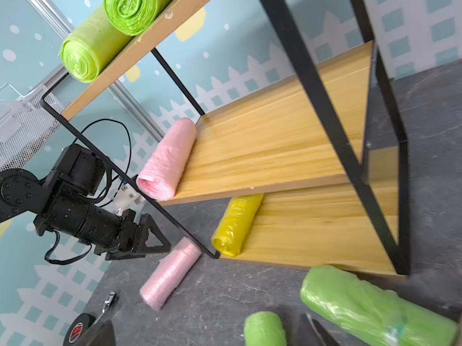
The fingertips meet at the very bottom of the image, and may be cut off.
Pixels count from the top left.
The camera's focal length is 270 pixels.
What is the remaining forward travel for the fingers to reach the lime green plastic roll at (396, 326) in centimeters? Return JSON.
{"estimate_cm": 10.9}

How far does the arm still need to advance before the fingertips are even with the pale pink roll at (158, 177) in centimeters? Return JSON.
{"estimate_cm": 27.7}

